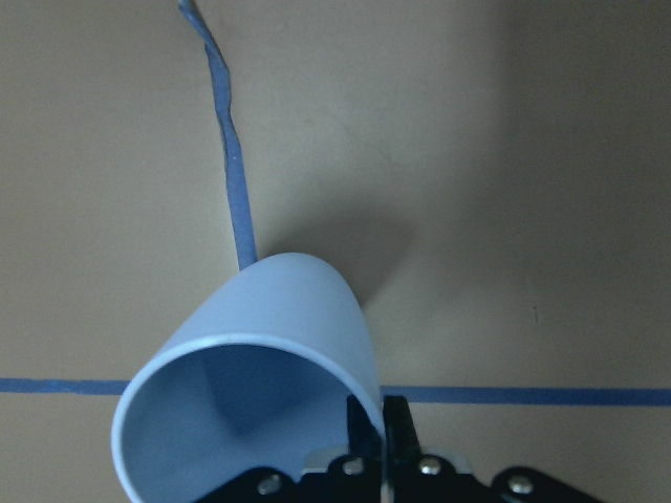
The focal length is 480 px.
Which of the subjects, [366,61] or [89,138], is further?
[89,138]

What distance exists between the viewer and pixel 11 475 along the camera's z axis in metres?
0.329

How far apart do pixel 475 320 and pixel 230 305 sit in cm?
14.8

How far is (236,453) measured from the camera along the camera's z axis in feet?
0.565

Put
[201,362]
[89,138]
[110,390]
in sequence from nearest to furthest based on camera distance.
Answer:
[201,362] < [89,138] < [110,390]

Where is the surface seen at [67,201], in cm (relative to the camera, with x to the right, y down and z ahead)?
(-14.7, -2.6, 26.2)

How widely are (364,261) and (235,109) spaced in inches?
3.86

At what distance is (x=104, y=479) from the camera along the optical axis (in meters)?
0.318

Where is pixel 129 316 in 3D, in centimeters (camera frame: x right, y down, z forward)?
(-12.1, 3.8, 27.8)

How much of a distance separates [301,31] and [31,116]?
0.148 meters

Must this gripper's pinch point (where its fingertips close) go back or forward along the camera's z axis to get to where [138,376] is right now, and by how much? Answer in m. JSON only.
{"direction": "back", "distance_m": 0.034}

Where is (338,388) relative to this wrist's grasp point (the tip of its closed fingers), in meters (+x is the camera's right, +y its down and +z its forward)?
(-0.013, 0.000, 0.046)

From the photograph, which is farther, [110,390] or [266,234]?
[110,390]

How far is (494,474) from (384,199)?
5.84 inches

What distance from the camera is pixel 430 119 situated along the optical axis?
22.3 cm

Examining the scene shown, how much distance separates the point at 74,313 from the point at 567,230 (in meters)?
0.272

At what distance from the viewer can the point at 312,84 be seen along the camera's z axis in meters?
0.226

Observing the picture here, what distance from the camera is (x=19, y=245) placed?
274 mm

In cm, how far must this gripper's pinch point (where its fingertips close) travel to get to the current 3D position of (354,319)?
3.8

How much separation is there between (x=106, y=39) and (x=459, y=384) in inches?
9.82

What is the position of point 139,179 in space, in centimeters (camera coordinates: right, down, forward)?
(-10.4, -3.7, 25.2)

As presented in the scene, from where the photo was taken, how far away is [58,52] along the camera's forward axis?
0.780 ft

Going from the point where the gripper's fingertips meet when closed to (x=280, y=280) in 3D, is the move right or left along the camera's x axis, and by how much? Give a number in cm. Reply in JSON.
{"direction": "left", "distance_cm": 3.3}

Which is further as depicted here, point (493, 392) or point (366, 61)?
point (493, 392)

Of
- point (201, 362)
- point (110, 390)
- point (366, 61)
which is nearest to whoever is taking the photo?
point (201, 362)

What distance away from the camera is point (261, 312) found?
0.139 m

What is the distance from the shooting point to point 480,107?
0.218 m
